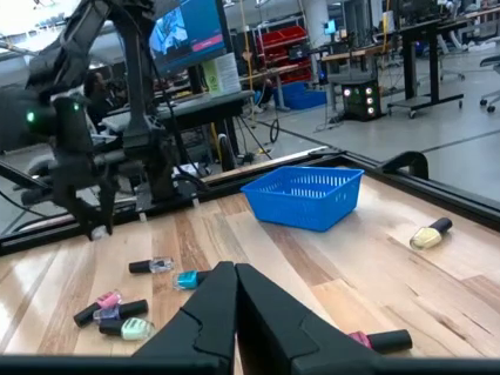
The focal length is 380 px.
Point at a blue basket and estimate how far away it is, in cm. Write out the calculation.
Location: (304, 198)
Edge pixels: (245, 195), (355, 200)
Span in pixels = sqrt((355 - 245)**2 + (200 - 195)**2) = 110 px
Actual span ~ 16.0 cm
Distance from the camera = focal length * actual span / span in pixels = 380 * 16.0 / 110 = 55.3 cm
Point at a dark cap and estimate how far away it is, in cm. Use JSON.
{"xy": [110, 327], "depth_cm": 41.2}
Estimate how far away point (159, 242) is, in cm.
62.2
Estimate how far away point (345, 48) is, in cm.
453.9
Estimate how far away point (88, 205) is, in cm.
57.1
